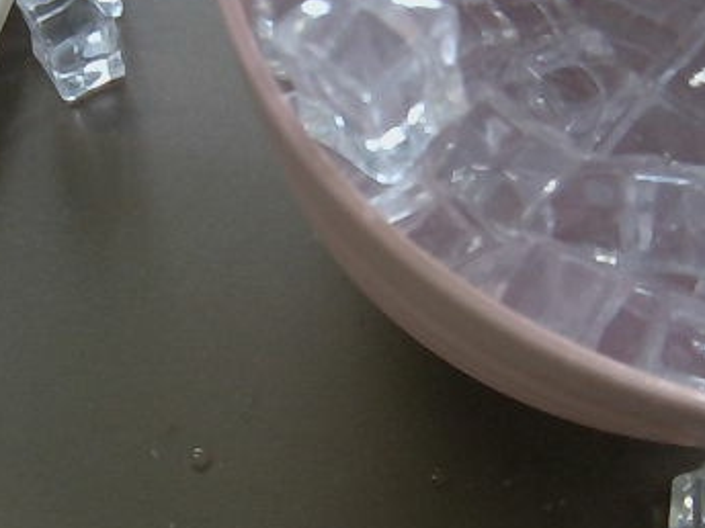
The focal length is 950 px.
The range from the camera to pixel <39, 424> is 206 mm.
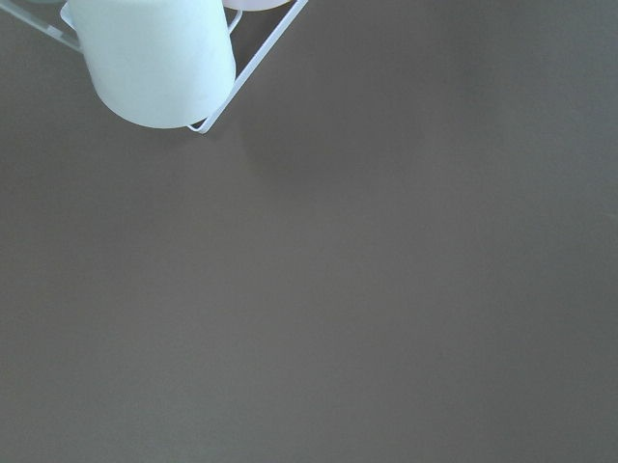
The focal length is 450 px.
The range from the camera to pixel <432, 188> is 315 mm.
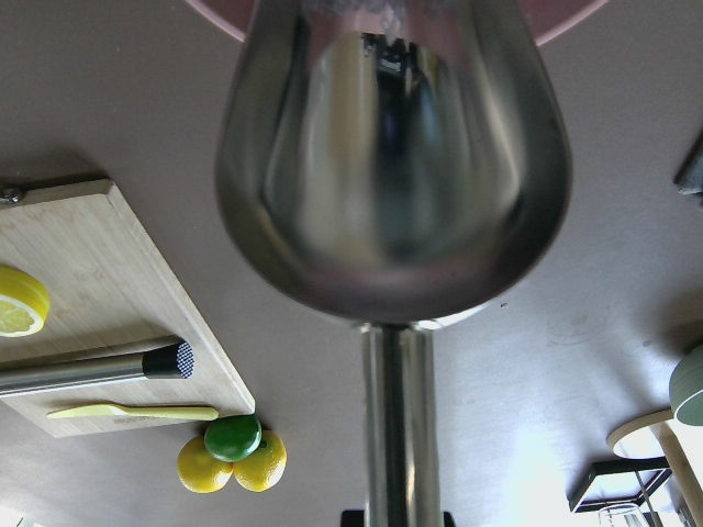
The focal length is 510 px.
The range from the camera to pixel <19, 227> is 338 mm.
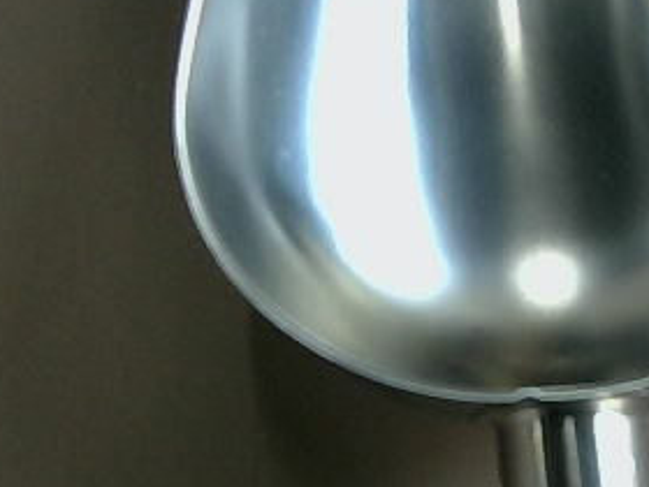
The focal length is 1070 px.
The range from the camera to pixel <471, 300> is 151 mm.
